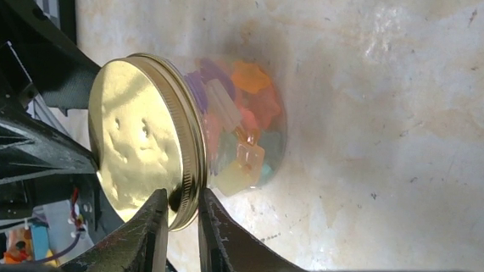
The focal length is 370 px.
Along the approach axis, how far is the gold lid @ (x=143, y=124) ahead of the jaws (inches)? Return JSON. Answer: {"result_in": 1.1}
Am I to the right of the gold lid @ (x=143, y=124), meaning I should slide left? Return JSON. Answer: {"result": true}
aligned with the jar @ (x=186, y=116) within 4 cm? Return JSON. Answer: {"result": true}
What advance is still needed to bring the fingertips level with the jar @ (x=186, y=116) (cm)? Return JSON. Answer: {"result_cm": 2.3}
